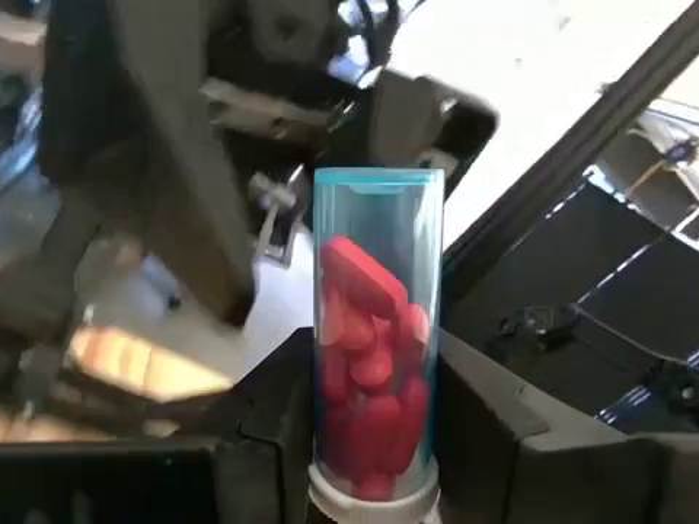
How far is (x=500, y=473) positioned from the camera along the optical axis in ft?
0.213

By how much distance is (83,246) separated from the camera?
47.3 centimetres

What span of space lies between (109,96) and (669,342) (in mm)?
2379

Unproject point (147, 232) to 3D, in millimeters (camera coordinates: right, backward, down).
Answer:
(-42, -96, -6)

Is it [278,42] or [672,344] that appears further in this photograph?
[672,344]

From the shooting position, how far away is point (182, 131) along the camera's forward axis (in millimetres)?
89

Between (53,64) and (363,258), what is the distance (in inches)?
3.28

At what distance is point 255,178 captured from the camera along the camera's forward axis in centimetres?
16.9

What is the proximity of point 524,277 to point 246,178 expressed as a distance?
8.561 ft

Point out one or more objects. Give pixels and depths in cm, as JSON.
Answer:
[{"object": "blue bottle", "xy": [376, 350], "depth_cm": 7.8}]

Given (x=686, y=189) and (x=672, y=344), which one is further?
(x=686, y=189)

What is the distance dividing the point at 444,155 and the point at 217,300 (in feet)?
0.412

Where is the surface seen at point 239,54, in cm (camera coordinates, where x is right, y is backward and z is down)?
(-3.2, -13.4, -6.0)

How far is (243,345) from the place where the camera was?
2470 millimetres

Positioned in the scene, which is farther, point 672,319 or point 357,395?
point 672,319

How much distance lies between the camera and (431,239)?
0.264 ft

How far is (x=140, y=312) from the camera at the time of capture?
211.8 cm

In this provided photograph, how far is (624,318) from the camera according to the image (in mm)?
2170
